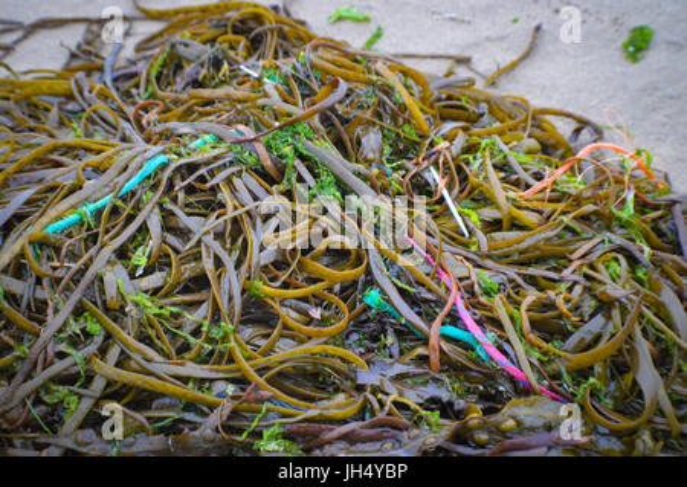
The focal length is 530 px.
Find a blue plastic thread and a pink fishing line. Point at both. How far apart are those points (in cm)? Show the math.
Blue plastic thread: pixel (124, 190), depth ≈ 60.0 cm
Pink fishing line: pixel (480, 332), depth ≈ 56.0 cm
Difference in the image plane ≈ 42.4 cm
Depth difference = 60.0 - 56.0 = 4.0 cm
Straight-line distance = sqrt(difference in the image plane^2 + depth difference^2) = sqrt(42.4^2 + 4.0^2) = 42.6 cm
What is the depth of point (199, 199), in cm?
62.6
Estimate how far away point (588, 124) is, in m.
0.86
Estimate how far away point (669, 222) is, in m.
0.70
